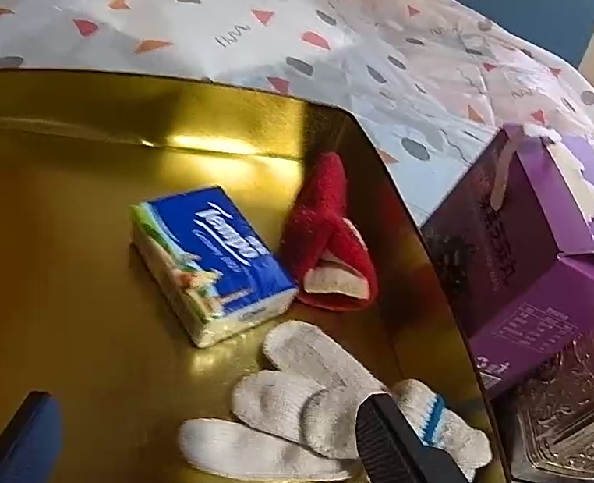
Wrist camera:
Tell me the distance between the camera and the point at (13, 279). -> 0.201 m
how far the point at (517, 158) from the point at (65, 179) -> 0.250 m
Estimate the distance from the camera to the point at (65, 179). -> 0.256 m
